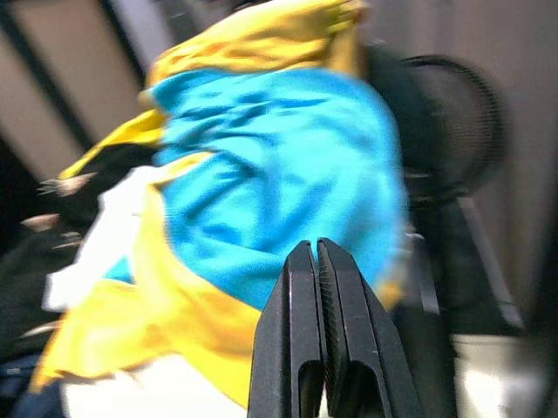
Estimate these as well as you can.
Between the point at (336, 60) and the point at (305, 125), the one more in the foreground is the point at (305, 125).
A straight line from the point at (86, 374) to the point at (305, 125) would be 0.186 m long.
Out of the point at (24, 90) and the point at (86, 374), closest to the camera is the point at (86, 374).
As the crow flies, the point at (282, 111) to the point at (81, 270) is 0.173 m.
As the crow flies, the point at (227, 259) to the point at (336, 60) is 0.236 m.
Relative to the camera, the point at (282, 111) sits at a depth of 0.251 m.
